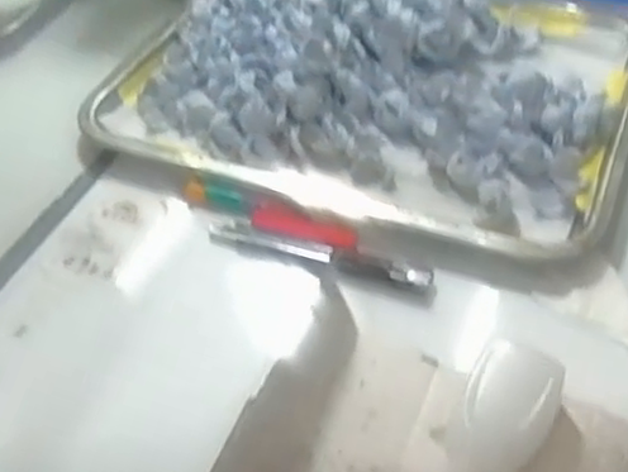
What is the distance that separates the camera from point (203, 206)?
530 millimetres

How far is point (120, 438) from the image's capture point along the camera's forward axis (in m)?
0.437

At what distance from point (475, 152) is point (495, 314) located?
0.122 metres

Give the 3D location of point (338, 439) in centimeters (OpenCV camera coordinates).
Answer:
(1.2, 9.6, 40.7)

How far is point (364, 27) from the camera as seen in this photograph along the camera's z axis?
58.6 cm

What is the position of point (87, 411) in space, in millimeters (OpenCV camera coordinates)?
(-115, 90, 447)

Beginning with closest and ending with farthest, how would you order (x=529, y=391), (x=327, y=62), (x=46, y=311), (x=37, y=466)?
1. (x=529, y=391)
2. (x=37, y=466)
3. (x=46, y=311)
4. (x=327, y=62)

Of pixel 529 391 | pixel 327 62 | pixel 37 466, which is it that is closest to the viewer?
pixel 529 391

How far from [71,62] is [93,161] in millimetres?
138

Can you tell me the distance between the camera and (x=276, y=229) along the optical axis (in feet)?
1.667

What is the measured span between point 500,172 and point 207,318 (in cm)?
20.1

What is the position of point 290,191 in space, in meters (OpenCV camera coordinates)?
(-0.014, -0.027, 0.524)

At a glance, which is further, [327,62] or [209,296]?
[327,62]

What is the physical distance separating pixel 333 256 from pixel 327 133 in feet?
0.333

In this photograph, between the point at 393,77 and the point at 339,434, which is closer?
the point at 339,434

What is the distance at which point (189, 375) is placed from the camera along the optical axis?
1.507 ft

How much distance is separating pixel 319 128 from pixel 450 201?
0.327 ft

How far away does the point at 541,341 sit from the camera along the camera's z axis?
1.473 ft

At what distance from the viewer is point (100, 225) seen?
528mm

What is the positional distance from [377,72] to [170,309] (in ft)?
0.723

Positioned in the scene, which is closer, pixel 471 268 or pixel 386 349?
pixel 386 349

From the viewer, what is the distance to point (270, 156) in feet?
1.761

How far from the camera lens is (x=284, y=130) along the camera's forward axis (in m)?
0.550
